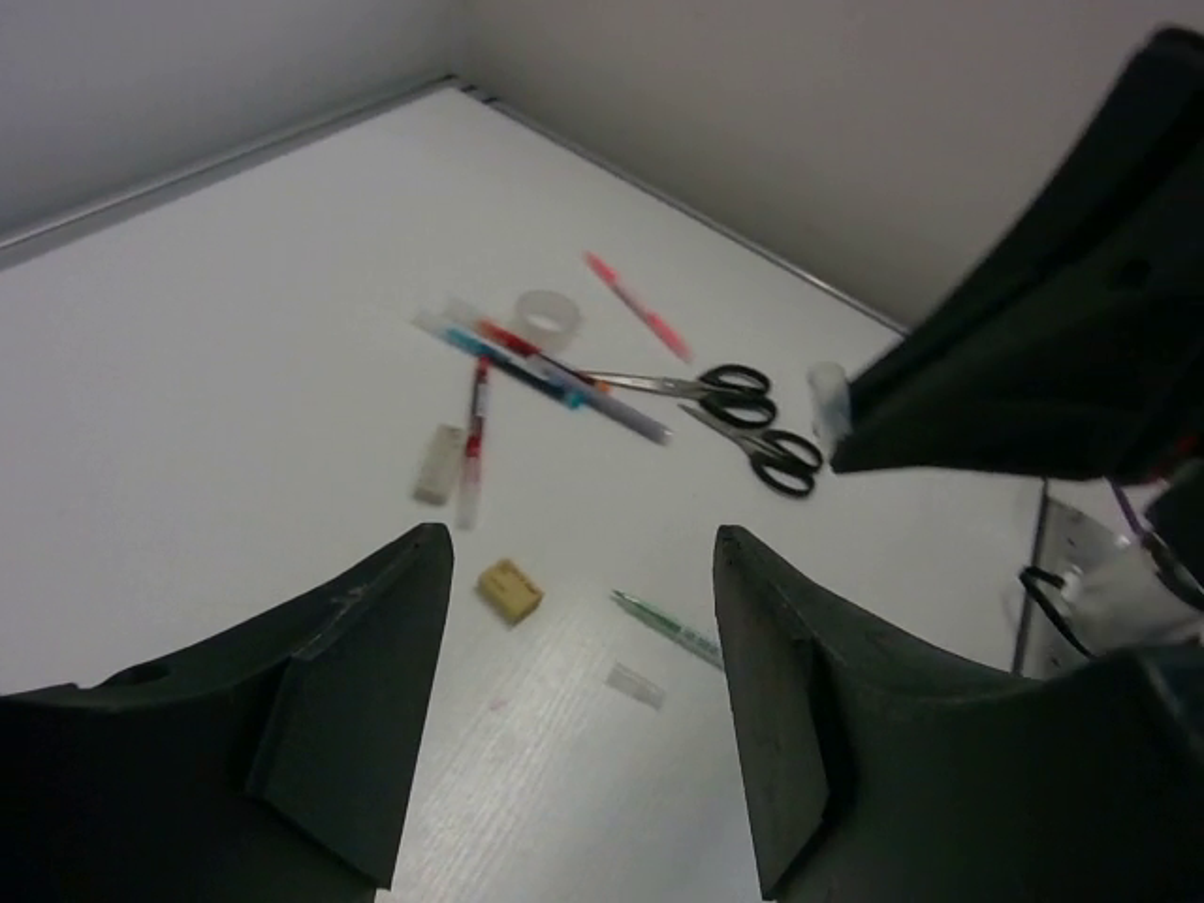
Counting items across the picture from one side, which side, right or left, should you count from for the scissors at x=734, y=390 to be counted after the white tape roll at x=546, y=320?
Left
If the white tape roll and the scissors swapped places, which one would move rightward in the picture, the scissors or the white tape roll?
The white tape roll
